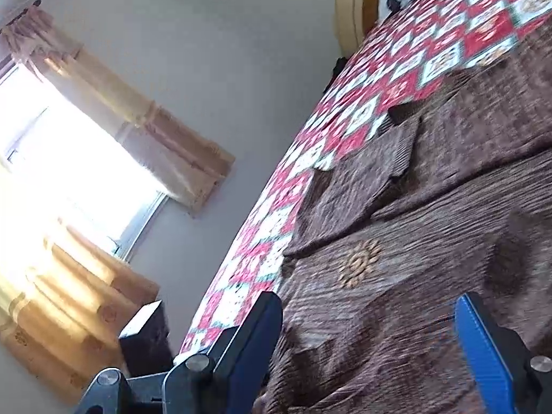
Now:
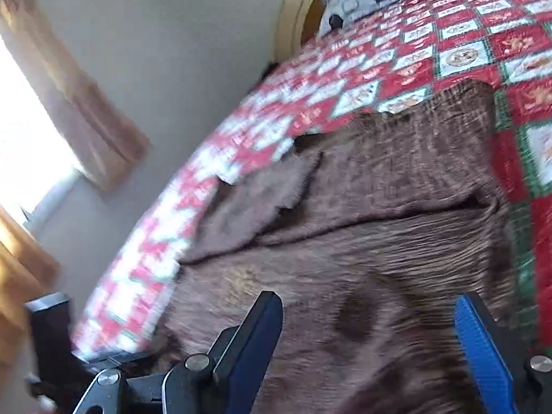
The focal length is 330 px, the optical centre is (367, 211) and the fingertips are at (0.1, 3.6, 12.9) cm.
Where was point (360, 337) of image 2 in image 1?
[515, 288]
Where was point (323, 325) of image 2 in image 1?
[466, 284]
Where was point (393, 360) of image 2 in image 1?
out of view
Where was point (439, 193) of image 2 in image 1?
out of view
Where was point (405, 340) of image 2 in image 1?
out of view
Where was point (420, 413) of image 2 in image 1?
out of view
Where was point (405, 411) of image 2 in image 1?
out of view
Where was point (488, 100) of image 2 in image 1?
out of view
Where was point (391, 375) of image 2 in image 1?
out of view
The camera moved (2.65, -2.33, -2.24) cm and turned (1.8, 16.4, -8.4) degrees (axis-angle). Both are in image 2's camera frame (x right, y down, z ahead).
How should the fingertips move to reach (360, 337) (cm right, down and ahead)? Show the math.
Same point in image 1: (515, 288)
Lens distortion: too large to triangulate
Depth by eye ~ 18.4 cm
Right of the camera ~ -0.4 cm
Down from the camera ~ 7.4 cm
From the fingertips = (right, down, depth) - fingertips = (-0.4, 7.4, 18.4) - (0.1, 3.6, 12.9) = (-0.5, 3.8, 5.5) cm
If I closed now, would that point be between the fingertips? no
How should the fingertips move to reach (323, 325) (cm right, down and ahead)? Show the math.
Same point in image 1: (466, 284)
Lens distortion: too large to triangulate
Depth by eye ~ 21.0 cm
Right of the camera ~ -2.9 cm
Down from the camera ~ 7.7 cm
From the fingertips = (right, down, depth) - fingertips = (-2.9, 7.7, 21.0) - (0.1, 3.6, 12.9) = (-3.0, 4.1, 8.1) cm
If I closed now, would that point be between the fingertips? no
